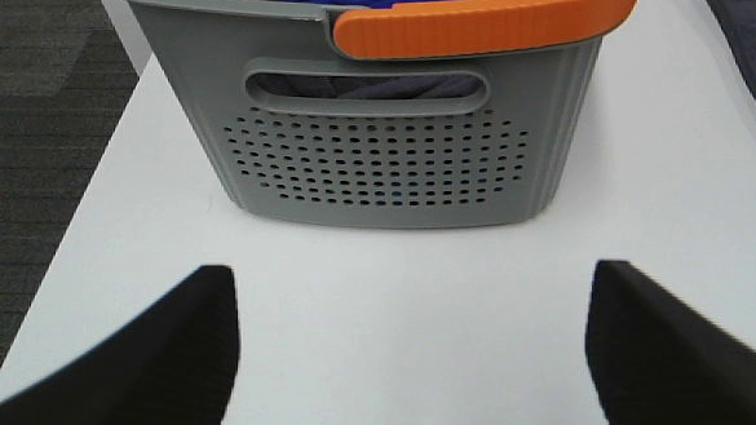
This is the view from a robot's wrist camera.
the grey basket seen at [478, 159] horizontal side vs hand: right
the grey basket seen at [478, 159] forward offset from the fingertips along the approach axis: 22.9 cm
